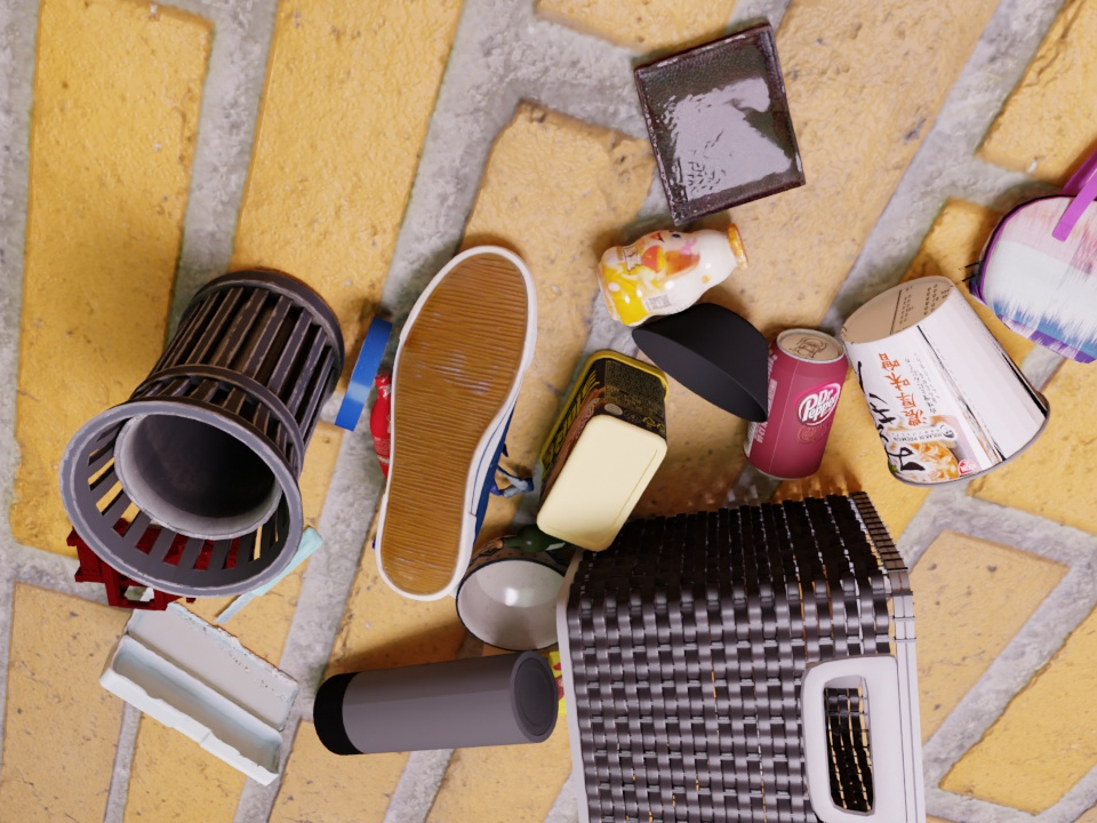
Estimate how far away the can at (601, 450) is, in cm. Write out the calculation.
Opposite edges: (644, 362), (561, 540)
Real size across the view ≈ 16.2 cm
Size in the image = √((644 - 561)² + (540 - 362)²) = 196 px
Focal length ≈ 1050 px
Depth = focal length × real size / size in the image = 1050 × 16.2 / 196 = 86.8 cm
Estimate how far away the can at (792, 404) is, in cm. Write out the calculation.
Opposite edges: (817, 329), (775, 478)
Real size across the view ≈ 12.4 cm
Size in the image = √((817 - 775)² + (478 - 329)²) = 155 px
Depth = focal length × real size / size in the image = 1050 × 12.4 / 155 = 84.0 cm
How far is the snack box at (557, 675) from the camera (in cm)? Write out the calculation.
Opposite edges: (483, 645), (567, 713)
Real size across the view ≈ 10.8 cm
Size in the image = √((567 - 483)² + (713 - 645)²) = 108 px
Depth = focal length × real size / size in the image = 1050 × 10.8 / 108 = 105.0 cm
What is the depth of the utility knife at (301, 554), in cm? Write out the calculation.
Opposite edges: (222, 625), (317, 531)
Real size across the view ≈ 13.1 cm
Size in the image = √((317 - 222)² + (625 - 531)²) = 134 px
Depth = focal length × real size / size in the image = 1050 × 13.1 / 134 = 102.6 cm
